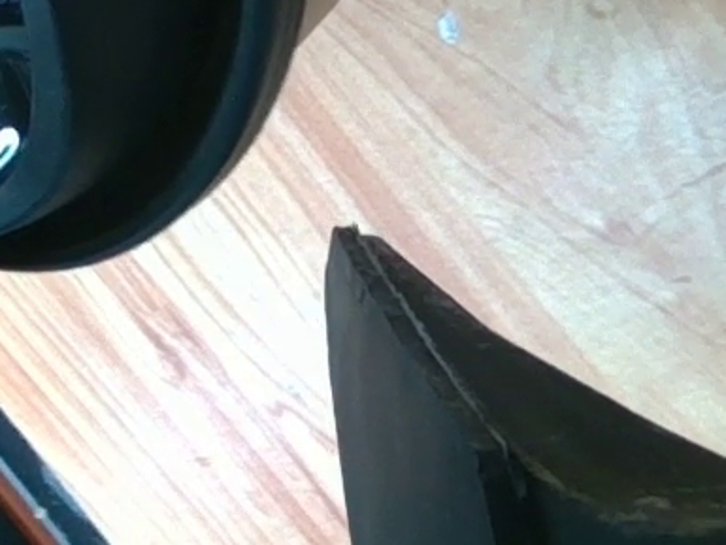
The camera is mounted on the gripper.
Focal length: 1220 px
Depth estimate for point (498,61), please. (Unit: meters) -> Around 0.206 meters.
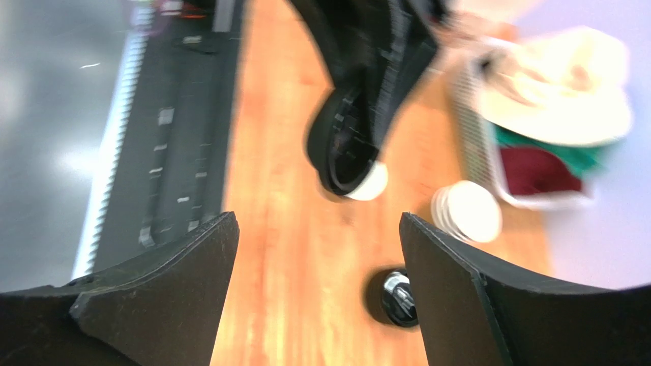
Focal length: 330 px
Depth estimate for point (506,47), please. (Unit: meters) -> Around 0.667 meters.
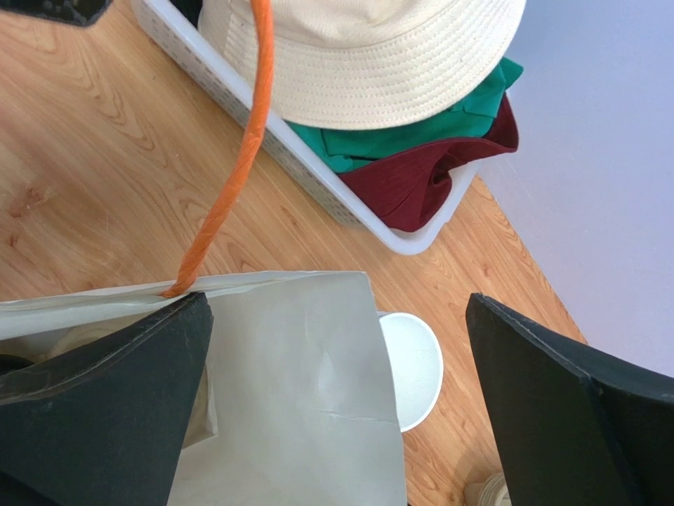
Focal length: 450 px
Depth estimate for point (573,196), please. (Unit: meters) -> Around 0.544 meters.
